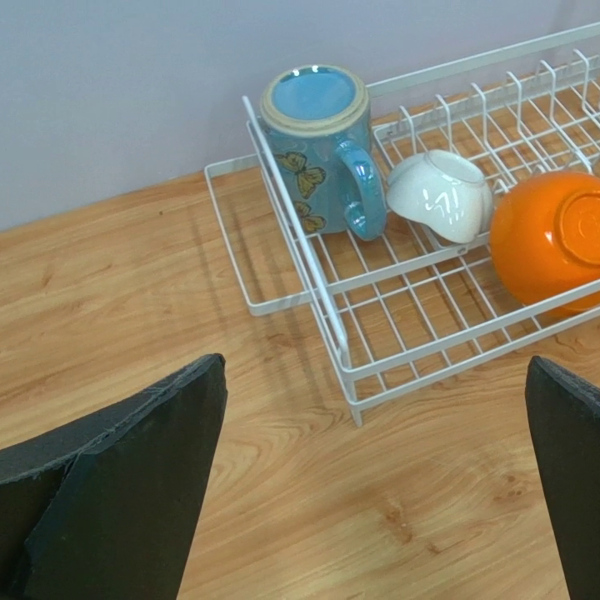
> Seen from the camera, would moving rightward make the gripper's sideways miss of the blue mug worse?
Yes.
> In the camera image, if the gripper moves a little to the right, is it moving away from or toward the blue mug?
Away from.
